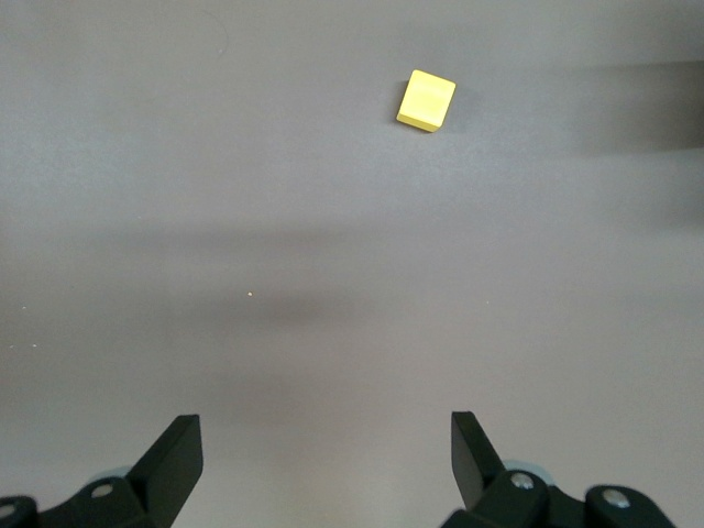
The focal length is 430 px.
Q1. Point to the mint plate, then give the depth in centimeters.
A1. I can't see the mint plate here.

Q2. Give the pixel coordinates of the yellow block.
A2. <425, 99>

